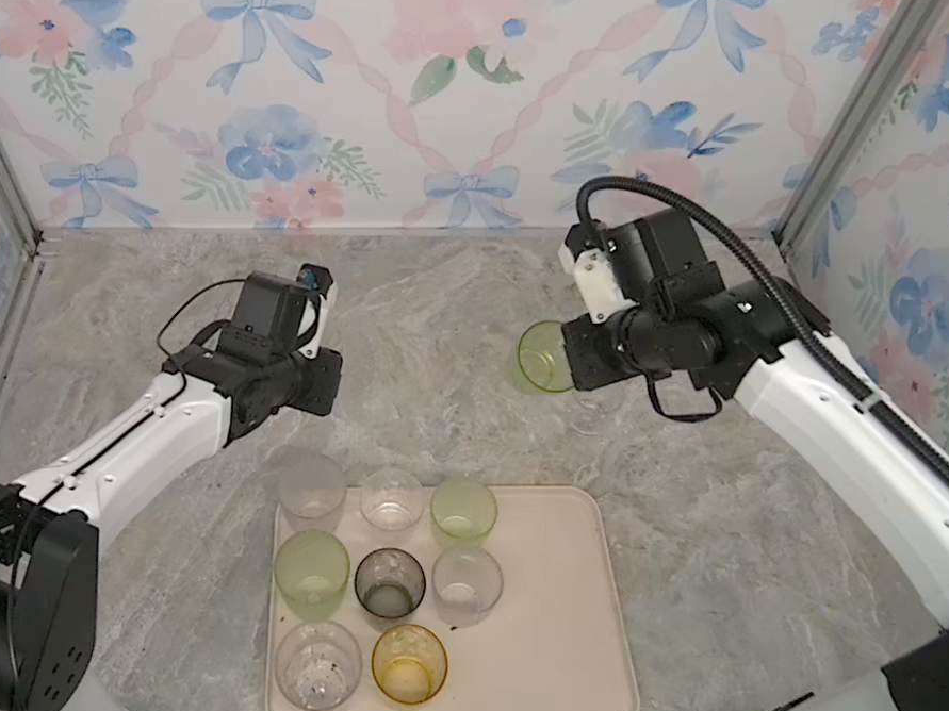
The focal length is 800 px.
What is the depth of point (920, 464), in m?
0.47
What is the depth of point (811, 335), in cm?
51.8
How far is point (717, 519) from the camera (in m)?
0.95
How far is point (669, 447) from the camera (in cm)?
101.5
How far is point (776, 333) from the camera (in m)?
0.54
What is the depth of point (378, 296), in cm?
117.4
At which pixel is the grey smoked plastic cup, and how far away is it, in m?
(390, 582), 0.878 m
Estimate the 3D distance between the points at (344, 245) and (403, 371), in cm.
25.6
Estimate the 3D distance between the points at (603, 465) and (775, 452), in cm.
22.3
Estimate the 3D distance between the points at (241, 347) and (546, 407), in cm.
50.3
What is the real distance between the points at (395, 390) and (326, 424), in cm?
10.7
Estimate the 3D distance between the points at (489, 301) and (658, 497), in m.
0.36
